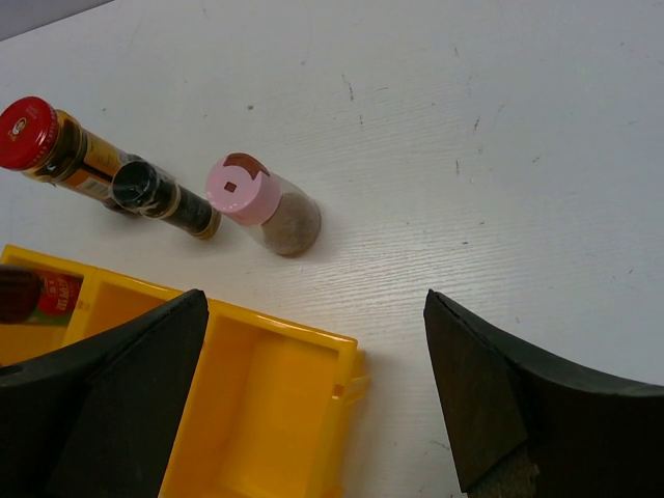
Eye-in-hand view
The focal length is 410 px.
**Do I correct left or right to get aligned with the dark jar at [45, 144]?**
Left!

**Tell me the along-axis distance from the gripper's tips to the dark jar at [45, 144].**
Around 7.6in forward.

